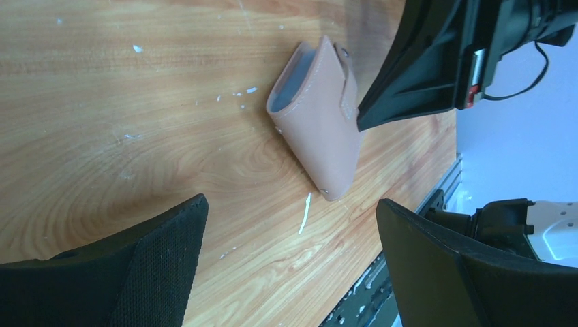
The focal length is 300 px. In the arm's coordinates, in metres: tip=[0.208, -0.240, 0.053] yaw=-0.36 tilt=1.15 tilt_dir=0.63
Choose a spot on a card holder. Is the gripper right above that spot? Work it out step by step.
Card holder: at (311, 108)
Going straight down, the gripper lands at: (232, 195)
Gap right in the image: about 0.033 m
Gap up in the image: about 0.054 m
Image right, in the arm's axes = (cos(yaw), sin(yaw)) = (cos(-0.36), sin(-0.36)) = (0.936, -0.352)
Image up, in the arm's axes = (-sin(yaw), cos(yaw)) = (0.352, 0.936)
Move = gap right * image right + gap up * image up = 0.033 * (0.936, -0.352) + 0.054 * (0.352, 0.936) = (0.050, 0.039) m
New position = tip + move = (0.208, -0.240) + (0.050, 0.039) = (0.258, -0.201) m
Length of the move = sqrt(0.050^2 + 0.039^2) = 0.063 m
Lined up (within 0.02 m)? 0.063 >= 0.02, so no
